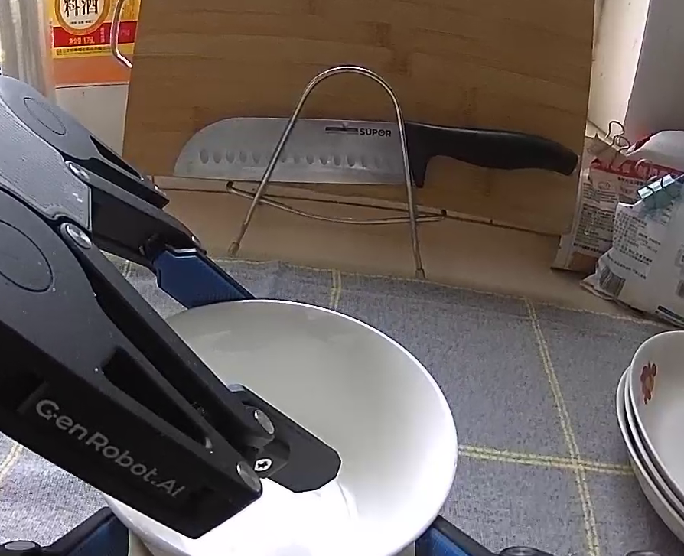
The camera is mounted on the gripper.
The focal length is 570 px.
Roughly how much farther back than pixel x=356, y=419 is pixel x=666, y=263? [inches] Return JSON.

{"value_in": 9.3}

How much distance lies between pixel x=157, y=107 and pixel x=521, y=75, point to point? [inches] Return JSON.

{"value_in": 11.0}

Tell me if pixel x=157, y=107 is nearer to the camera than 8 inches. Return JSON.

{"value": false}

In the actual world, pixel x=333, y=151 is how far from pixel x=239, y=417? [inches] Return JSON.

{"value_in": 12.4}

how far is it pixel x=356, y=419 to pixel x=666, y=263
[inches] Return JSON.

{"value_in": 14.1}

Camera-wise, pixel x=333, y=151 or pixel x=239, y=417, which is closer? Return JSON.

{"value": "pixel x=239, y=417"}

